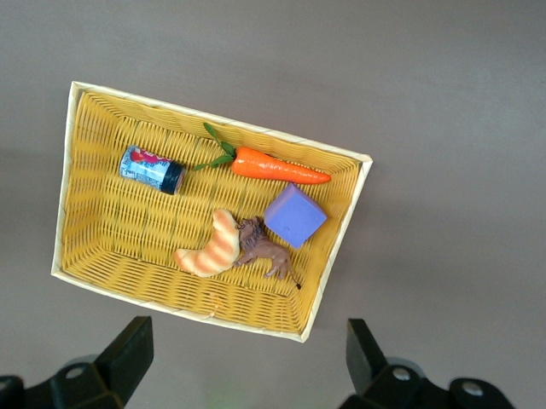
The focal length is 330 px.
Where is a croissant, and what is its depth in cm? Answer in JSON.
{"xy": [207, 262], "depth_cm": 49.3}
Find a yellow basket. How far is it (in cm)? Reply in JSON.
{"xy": [120, 227], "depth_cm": 51.7}
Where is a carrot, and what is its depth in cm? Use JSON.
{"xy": [251, 162], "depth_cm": 45.6}
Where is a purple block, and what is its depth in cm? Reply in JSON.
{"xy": [293, 216], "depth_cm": 44.8}
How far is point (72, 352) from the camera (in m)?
0.576
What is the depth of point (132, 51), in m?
0.455
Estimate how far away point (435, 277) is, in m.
0.538
